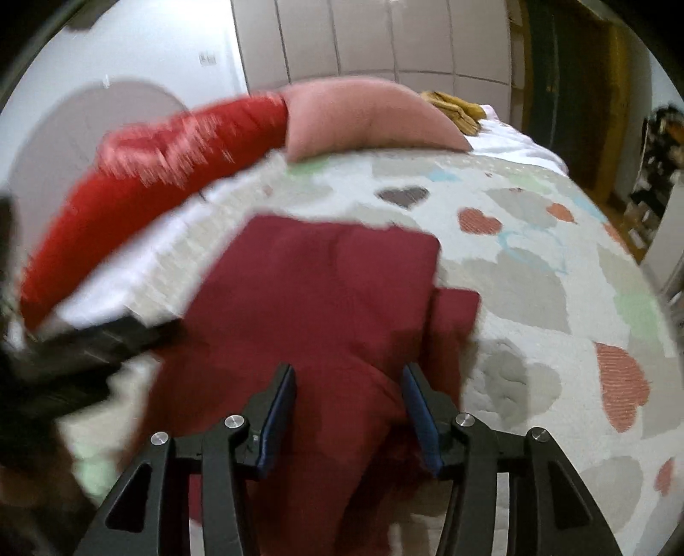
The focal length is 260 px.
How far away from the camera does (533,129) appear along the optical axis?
68.96 inches

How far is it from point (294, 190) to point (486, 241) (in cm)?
31.5

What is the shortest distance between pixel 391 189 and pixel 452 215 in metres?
0.114

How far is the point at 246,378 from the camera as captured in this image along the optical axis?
0.438ft

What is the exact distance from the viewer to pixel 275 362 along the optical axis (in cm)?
13.9

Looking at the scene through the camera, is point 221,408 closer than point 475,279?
Yes

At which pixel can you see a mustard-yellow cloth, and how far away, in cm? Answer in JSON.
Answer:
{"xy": [453, 107], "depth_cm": 60.1}

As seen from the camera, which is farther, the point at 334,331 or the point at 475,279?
the point at 475,279

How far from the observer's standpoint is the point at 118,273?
341mm

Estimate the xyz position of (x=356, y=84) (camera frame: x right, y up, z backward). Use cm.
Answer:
(3.0, 50.5, -45.5)

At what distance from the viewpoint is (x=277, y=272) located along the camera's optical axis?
7.36 inches

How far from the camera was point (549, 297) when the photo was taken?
207mm

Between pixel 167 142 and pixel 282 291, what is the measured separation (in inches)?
21.54

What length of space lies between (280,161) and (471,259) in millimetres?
481

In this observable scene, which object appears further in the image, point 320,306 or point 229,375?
point 320,306

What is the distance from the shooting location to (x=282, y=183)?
0.436 meters

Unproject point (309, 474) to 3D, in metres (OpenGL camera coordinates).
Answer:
(-0.014, -0.069, -0.089)

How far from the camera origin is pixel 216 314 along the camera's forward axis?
6.60 inches
